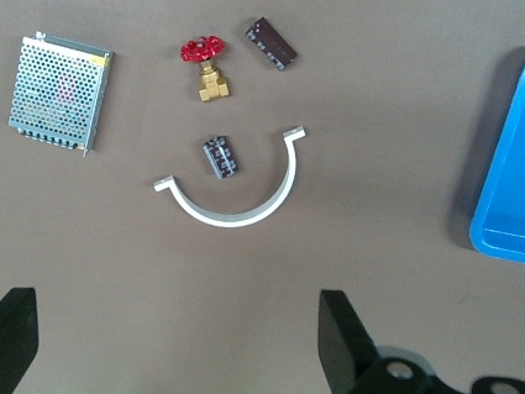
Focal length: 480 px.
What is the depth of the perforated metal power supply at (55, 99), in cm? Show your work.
True size ~ 12.7 cm
Opposite edges: (46, 141), (69, 40)
Size in the image = sqrt((69 - 46)**2 + (141 - 40)**2) = 104 px
Depth = focal length * true size / size in the image = 480 * 12.7 / 104 = 58.6 cm
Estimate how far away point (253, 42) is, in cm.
56.1
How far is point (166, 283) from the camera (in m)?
0.65
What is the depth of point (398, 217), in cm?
62.2
